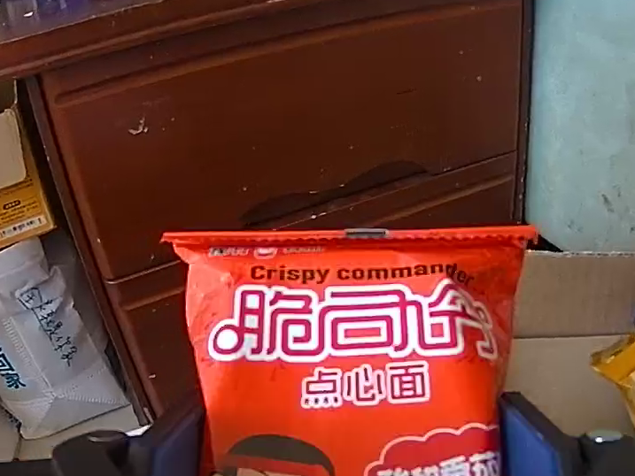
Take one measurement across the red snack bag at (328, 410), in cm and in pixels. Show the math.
Real size ≈ 6.0 cm
Edge pixels: (205, 413), (497, 408)
Size in the image = √((497 − 205)² + (413 − 408)²) = 292 px
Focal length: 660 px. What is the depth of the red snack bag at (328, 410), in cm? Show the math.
Depth = focal length × real size / size in the image = 660 × 6.0 / 292 = 13.6 cm
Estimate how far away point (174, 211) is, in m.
0.521
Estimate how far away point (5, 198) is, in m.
0.571
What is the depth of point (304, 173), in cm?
55.9
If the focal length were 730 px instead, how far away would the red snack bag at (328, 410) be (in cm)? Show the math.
Depth = focal length × real size / size in the image = 730 × 6.0 / 292 = 15.0 cm
